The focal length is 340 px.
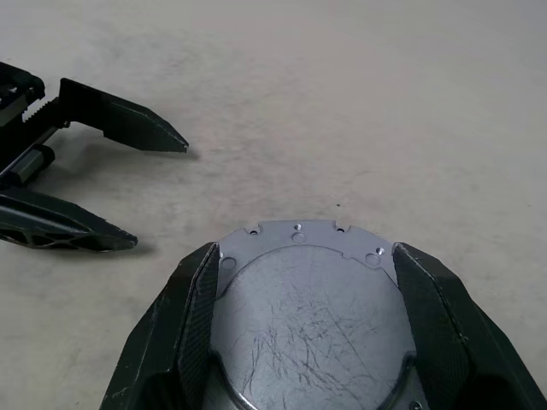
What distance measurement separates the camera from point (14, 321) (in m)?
0.126

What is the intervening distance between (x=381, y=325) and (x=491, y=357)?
32 mm

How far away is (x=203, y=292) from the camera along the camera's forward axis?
8.8 centimetres

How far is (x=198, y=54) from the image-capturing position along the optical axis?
28.2 centimetres

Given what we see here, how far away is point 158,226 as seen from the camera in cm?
16.1

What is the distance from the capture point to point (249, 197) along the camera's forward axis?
17.6cm

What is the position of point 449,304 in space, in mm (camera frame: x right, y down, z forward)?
(40, 22, 74)

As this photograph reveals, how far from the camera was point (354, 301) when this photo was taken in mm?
98

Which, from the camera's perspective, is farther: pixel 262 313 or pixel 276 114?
pixel 276 114

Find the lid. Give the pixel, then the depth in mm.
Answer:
(308, 317), 94 mm

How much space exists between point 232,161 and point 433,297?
139 mm

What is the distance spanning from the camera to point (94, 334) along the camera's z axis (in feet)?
0.402

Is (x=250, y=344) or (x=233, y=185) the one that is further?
(x=233, y=185)

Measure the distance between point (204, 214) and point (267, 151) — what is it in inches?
2.38

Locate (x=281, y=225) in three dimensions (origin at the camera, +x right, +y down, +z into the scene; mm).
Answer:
(5, 8, 121)

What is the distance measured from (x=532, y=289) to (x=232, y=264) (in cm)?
12.5

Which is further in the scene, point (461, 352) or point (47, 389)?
point (47, 389)

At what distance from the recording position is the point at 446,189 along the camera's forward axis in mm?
182
